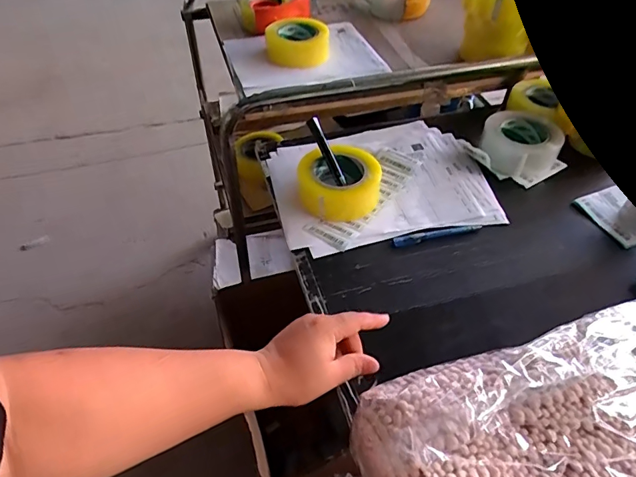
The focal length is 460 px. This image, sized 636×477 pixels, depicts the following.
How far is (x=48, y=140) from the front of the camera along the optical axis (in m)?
2.083

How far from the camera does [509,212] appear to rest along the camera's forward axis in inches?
26.70

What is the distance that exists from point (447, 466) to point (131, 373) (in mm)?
266

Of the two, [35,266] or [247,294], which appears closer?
[247,294]

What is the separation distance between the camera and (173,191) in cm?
178.3

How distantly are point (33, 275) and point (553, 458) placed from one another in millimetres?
1854

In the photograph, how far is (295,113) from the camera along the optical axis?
0.834 metres

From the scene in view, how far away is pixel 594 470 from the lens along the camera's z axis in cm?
37.4

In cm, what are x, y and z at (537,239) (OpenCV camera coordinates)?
(30.8, 0.1, 64.3)

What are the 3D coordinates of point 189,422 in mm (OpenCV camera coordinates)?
(-109, 155, 387)

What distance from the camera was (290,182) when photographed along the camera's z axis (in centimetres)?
72.4

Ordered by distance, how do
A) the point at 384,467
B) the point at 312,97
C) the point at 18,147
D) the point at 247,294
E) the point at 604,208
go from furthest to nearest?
the point at 18,147 > the point at 247,294 > the point at 312,97 > the point at 604,208 > the point at 384,467

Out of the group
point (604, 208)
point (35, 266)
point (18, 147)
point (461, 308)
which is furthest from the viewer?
point (18, 147)

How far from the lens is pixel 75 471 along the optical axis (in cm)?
34.1

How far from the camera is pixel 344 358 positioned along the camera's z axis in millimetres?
454

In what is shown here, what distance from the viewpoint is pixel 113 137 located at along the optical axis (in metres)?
2.184

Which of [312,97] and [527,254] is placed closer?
[527,254]

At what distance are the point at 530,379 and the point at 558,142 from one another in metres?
0.459

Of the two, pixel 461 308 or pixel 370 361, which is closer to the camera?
pixel 370 361

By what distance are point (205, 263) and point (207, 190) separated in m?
0.310

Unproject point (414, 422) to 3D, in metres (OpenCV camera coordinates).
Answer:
(0.083, 0.158, 0.394)

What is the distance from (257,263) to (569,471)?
108.4cm

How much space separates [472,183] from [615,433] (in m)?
0.410
